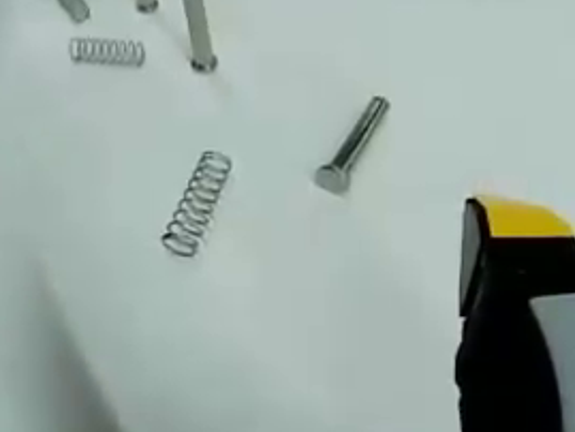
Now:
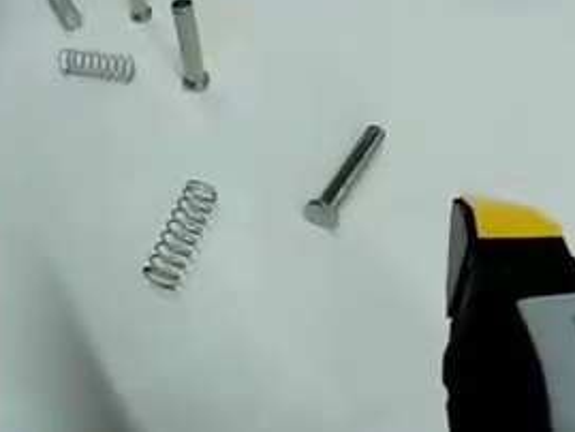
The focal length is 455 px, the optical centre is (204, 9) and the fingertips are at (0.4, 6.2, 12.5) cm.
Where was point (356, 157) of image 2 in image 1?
[363, 125]
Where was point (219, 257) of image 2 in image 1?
[231, 228]
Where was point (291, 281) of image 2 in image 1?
[305, 245]
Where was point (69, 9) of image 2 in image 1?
[77, 2]
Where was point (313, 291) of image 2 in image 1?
[327, 254]
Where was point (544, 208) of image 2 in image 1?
[554, 208]
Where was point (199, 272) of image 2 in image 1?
[215, 241]
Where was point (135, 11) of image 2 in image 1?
[142, 3]
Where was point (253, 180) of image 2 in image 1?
[264, 152]
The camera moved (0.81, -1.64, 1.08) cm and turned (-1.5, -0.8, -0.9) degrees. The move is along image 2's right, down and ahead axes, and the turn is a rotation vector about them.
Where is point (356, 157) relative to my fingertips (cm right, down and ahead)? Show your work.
Match in image 1: (363, 125)
Lens distortion: significant, but it mostly cancels in the depth
With the camera's turn undone = (363, 125) rotated by (1.5, 0.8, 0.9) degrees = (367, 115)
Parallax in y = 115 - 157 = -42 px
Pixels from centre = 115 - 9 = 106 px
Depth = (focal length * move down - pixels from centre * move ahead) / parallax = (455 * (-1.64) - 106 * 1.08) / (-42) = (-746.2 - 114.48) / (-42) = -860.68 / (-42) = 20.5 cm
Right of the camera ~ 7.4 cm
Down from the camera ~ 7.2 cm
From the fingertips = (right, down, depth) - fingertips = (7.4, 7.2, 20.5) - (0.4, 6.2, 12.5) = (7.0, 1.0, 8.0) cm
Would closing now pinch that exact spot? no
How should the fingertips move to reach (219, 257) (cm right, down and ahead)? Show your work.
Match in image 1: (231, 228)
Lens distortion: too large to triangulate
Depth ~ 17.7 cm
Right of the camera ~ 0.6 cm
Down from the camera ~ 10.8 cm
From the fingertips = (right, down, depth) - fingertips = (0.6, 10.8, 17.7) - (0.4, 6.2, 12.5) = (0.2, 4.6, 5.2) cm
Would closing now pinch that exact spot? no
